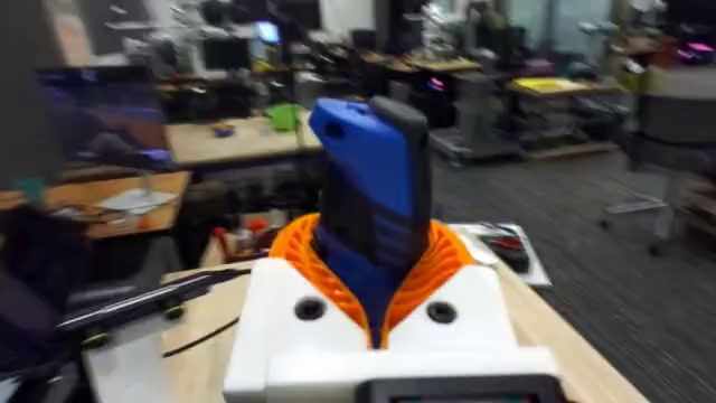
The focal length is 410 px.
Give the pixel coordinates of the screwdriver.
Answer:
(375, 191)

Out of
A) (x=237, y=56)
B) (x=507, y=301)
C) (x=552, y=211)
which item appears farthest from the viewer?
(x=237, y=56)

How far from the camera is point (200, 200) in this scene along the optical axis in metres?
2.971

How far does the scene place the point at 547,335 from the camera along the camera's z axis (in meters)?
0.737

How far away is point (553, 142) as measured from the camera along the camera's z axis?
13.276 feet

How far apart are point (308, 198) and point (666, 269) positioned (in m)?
2.079

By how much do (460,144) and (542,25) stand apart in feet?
5.506

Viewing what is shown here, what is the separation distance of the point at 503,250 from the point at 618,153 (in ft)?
11.231

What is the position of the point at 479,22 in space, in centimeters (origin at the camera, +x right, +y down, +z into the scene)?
(114.2, -169.9, 401.9)

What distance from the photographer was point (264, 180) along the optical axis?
3.344 m

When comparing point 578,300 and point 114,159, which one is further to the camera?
point 578,300

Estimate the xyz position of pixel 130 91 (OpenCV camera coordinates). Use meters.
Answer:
(-0.840, -0.378, 1.477)

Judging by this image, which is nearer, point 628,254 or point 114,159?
point 114,159

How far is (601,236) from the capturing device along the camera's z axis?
2.613 metres

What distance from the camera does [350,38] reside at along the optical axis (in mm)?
6179

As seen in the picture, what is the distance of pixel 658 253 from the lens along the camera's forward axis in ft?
7.892

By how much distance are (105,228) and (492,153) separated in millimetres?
3231

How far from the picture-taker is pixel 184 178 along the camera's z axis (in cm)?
193.7
